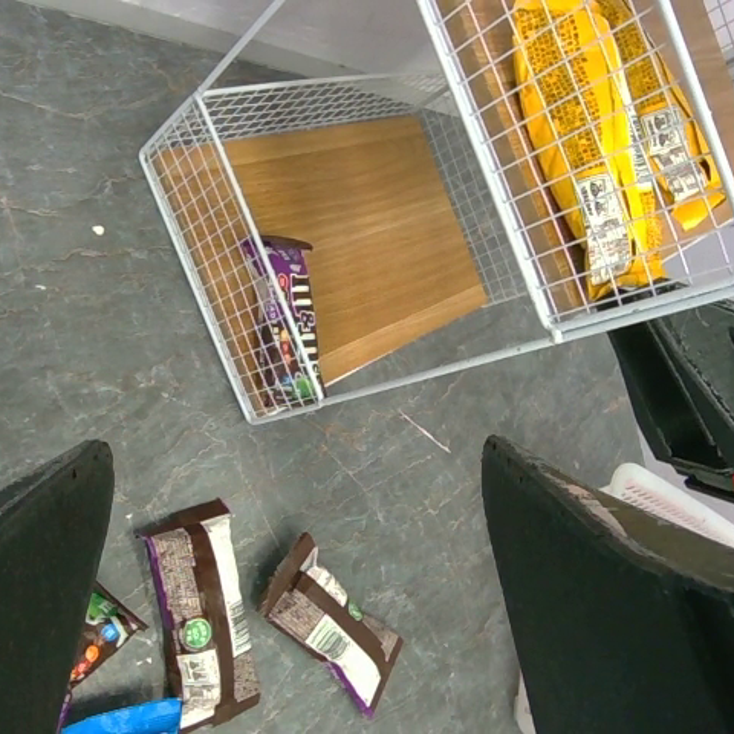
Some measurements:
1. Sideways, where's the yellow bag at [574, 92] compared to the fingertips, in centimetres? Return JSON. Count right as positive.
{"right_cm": 10.7}
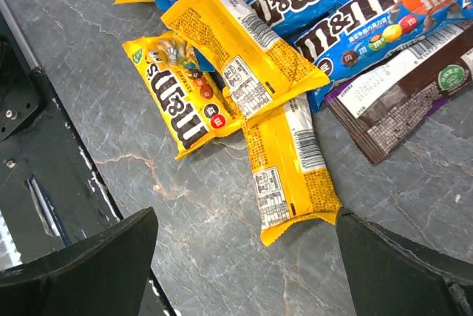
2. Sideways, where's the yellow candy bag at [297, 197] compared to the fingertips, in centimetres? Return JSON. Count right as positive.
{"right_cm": 3.6}
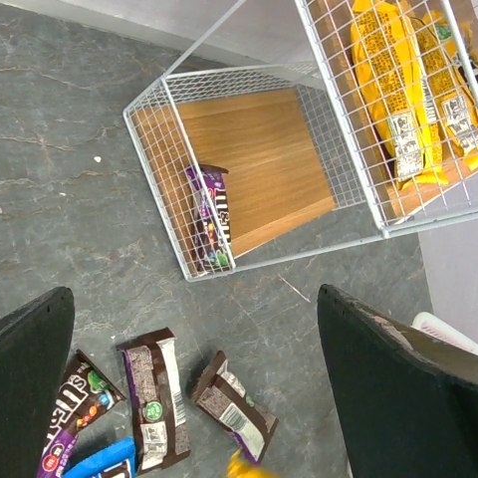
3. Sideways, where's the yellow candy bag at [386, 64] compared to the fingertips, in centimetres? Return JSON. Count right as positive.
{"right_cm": 12.4}
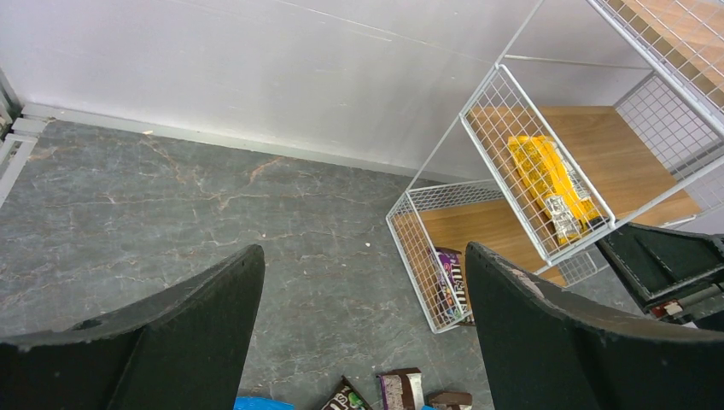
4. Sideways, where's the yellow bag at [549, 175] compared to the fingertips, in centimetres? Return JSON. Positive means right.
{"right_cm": 18.5}
